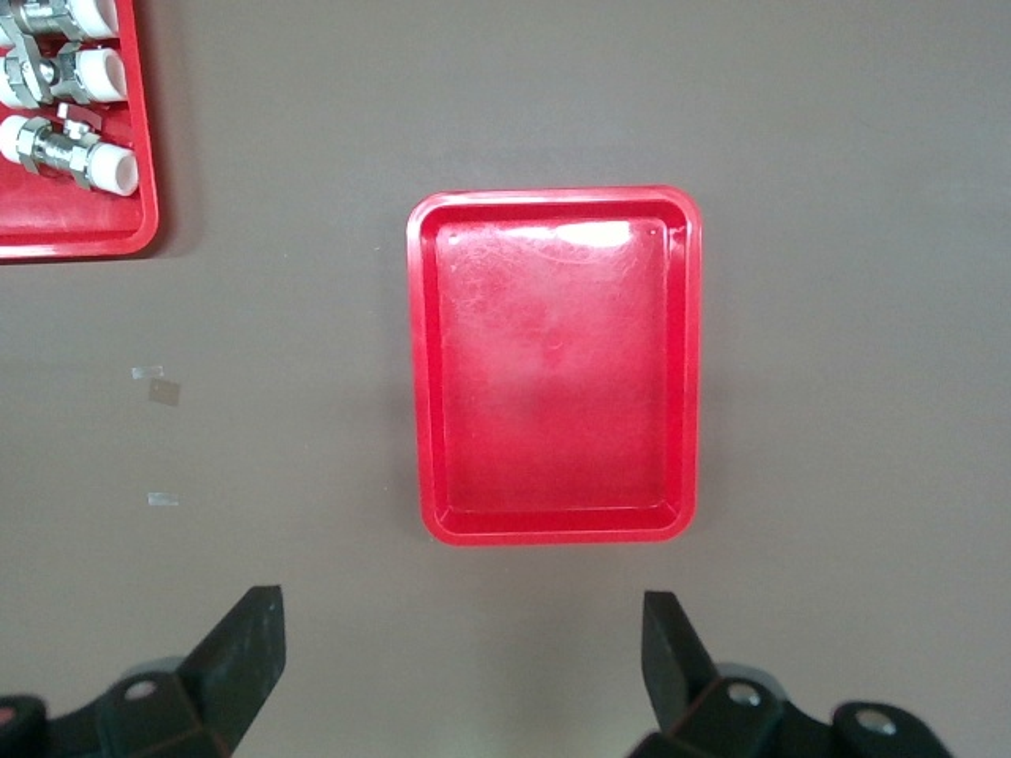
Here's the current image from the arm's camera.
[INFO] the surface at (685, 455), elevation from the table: 0.9 inches
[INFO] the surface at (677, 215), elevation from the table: 0.8 inches
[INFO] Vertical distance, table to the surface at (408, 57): 0.0 inches
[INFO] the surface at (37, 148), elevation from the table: 1.9 inches
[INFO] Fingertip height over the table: 17.2 inches
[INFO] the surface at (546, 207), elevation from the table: 0.7 inches
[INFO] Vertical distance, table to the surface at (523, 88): 0.0 inches
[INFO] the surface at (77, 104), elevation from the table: 1.4 inches
